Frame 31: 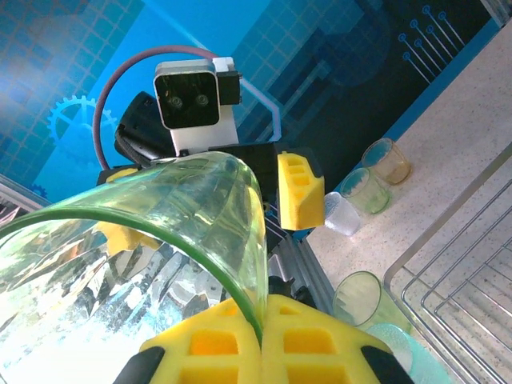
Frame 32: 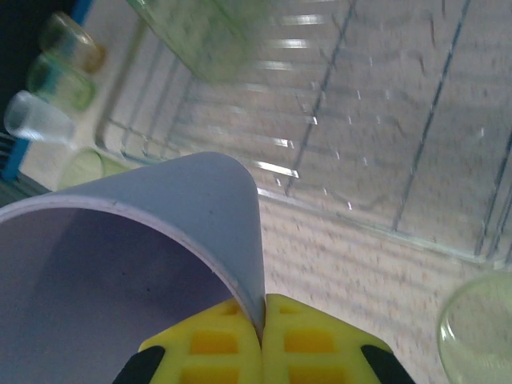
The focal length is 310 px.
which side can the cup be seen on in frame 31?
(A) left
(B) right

(B) right

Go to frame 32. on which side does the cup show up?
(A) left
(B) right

(A) left

